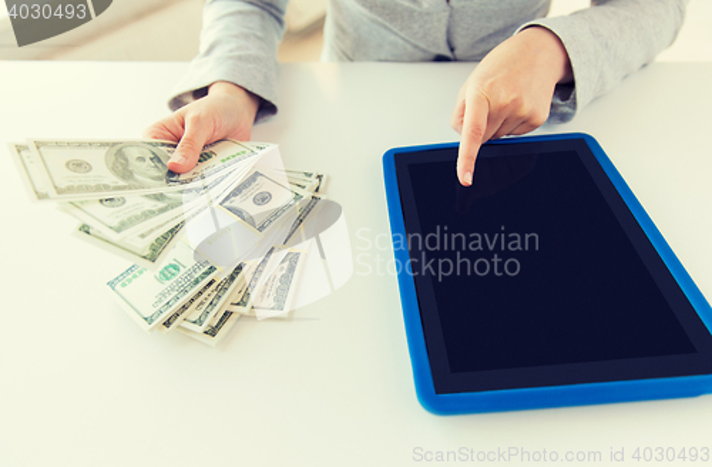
(1) Which object has the greater depth, the hundred dollar bill at (127, 168) or the surface at (708, 345)?
Solution: It's the hundred dollar bill at (127, 168).
(2) How far from the camera would you say the surface at (487, 194) is? Answer in inches.
Solution: 11.7 inches.
(3) distance from camera to the surface at (379, 228)? Answer in inches.
Solution: It's roughly 11.9 inches from the lens.
